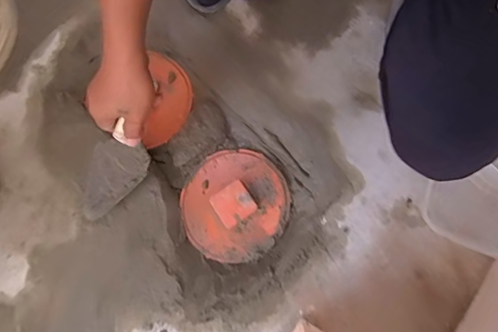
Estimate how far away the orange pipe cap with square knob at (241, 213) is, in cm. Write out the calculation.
Edges: (235, 149), (235, 263)
Physical size ≈ 18.0 cm
Apparent size = 263 - 149 = 114 px
Focal length ≈ 410 px
Distance from the camera = focal length * physical size / apparent size = 410 * 18.0 / 114 = 64.7 cm
